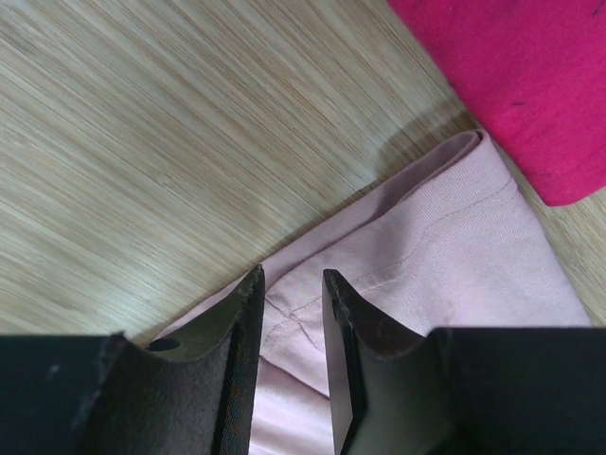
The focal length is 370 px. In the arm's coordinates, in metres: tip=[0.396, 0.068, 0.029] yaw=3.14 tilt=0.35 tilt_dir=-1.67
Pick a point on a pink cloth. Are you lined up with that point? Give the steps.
Pink cloth: at (445, 246)
Spot straight below the gripper: (294, 255)
Offset right in the image ≈ 0.061 m
Offset up in the image ≈ 0.009 m
Image right, in the arm's axes = (cos(yaw), sin(yaw)) = (cos(3.14), sin(3.14)) = (-1.000, 0.002)
Image up, in the arm's axes = (-sin(yaw), cos(yaw)) = (-0.002, -1.000)
Move = offset right × image right + offset up × image up = 0.061 × (-1.000, 0.002) + 0.009 × (-0.002, -1.000) = (-0.061, -0.009) m
New position = tip + move = (0.396, 0.068) + (-0.061, -0.009) = (0.335, 0.059) m
Length of the move = √((-0.061)² + (-0.009)²) = 0.062 m
Lined up (within 0.02 m)? 0.062 ≥ 0.02, so no
